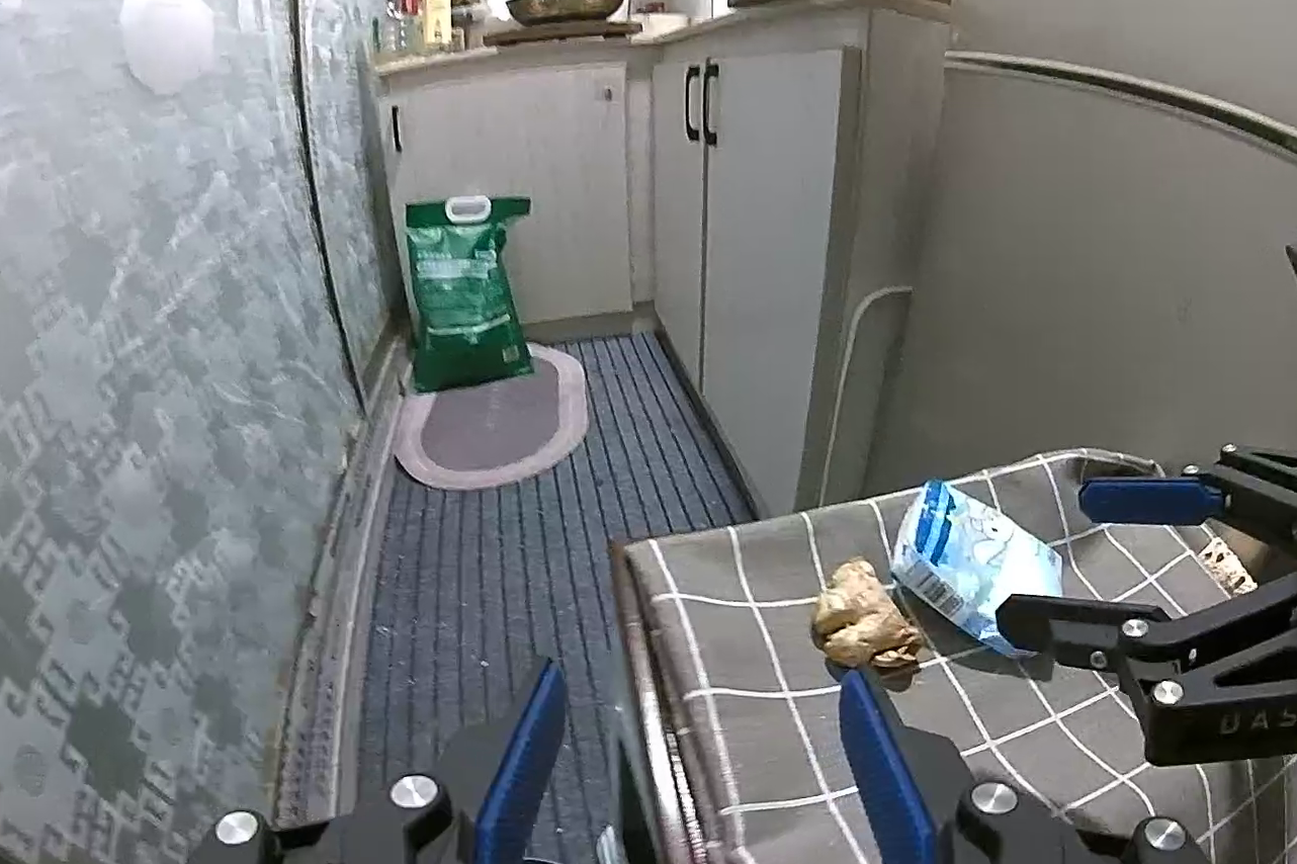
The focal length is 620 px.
Based on the photo, is the crumpled brown paper wad too wide to grip with fingers that open to 0.6 in?
a: No b: Yes
Answer:
b
With respect to the glossy blue-white packet at x=972, y=567, what is the relative position of the crumpled brown paper wad at x=861, y=627 along the camera's left/right, up/down and forward/back axes?
a: left 2 in, then down 1 in, then back 1 in b: left 2 in, then up 1 in, then back 1 in c: right 2 in, then up 1 in, then back 1 in d: right 2 in, then down 1 in, then back 1 in
Answer:
a
